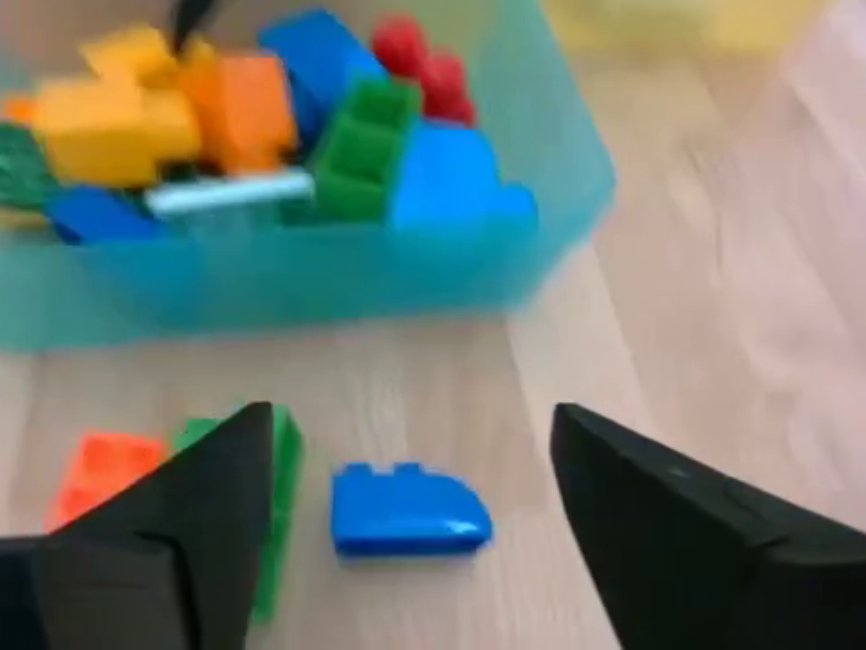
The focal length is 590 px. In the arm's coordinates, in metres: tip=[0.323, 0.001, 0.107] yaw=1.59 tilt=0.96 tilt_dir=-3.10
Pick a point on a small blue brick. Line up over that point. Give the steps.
Small blue brick: pixel (406, 513)
Spot straight below the gripper: (409, 531)
Gap right in the image ≈ -0.001 m
Gap up in the image ≈ 0.005 m
Image right, in the arm's axes = (cos(yaw), sin(yaw)) = (cos(1.59), sin(1.59)) = (-0.019, 1.000)
Image up, in the arm's axes = (-sin(yaw), cos(yaw)) = (-1.000, -0.019)
Move = gap right × image right + gap up × image up = -0.001 × (-0.019, 1.000) + 0.005 × (-1.000, -0.019) = (-0.005, -0.001) m
Goal = tip + move = (0.323, 0.001) + (-0.005, -0.001) = (0.318, 0.000) m
Distance to move = √((-0.005)² + (-0.001)²) = 0.005 m
Lined up before moving (within 0.02 m)? 0.005 < 0.02, so yes
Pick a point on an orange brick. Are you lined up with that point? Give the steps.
Orange brick: pixel (118, 457)
Spot straight below the gripper: (409, 531)
Gap right in the image ≈ -0.092 m
Gap up in the image ≈ 0.026 m
Image right, in the arm's axes = (cos(yaw), sin(yaw)) = (cos(1.59), sin(1.59)) = (-0.019, 1.000)
Image up, in the arm's axes = (-sin(yaw), cos(yaw)) = (-1.000, -0.019)
Move = gap right × image right + gap up × image up = -0.092 × (-0.019, 1.000) + 0.026 × (-1.000, -0.019) = (-0.024, -0.092) m
Goal = tip + move = (0.323, 0.001) + (-0.024, -0.092) = (0.299, -0.091) m
Distance to move = √((-0.024)² + (-0.092)²) = 0.095 m
Lined up (within 0.02 m)? 0.095 ≥ 0.02, so no
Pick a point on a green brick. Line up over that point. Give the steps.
Green brick: pixel (18, 183)
Spot straight below the gripper: (409, 531)
Gap right in the image ≈ -0.149 m
Gap up in the image ≈ 0.129 m
Image right, in the arm's axes = (cos(yaw), sin(yaw)) = (cos(1.59), sin(1.59)) = (-0.019, 1.000)
Image up, in the arm's axes = (-sin(yaw), cos(yaw)) = (-1.000, -0.019)
Move = gap right × image right + gap up × image up = -0.149 × (-0.019, 1.000) + 0.129 × (-1.000, -0.019) = (-0.126, -0.151) m
Goal = tip + move = (0.323, 0.001) + (-0.126, -0.151) = (0.197, -0.150) m
Distance to move = √((-0.126)² + (-0.151)²) = 0.197 m
Lined up before moving (within 0.02 m)? 0.197 ≥ 0.02, so no
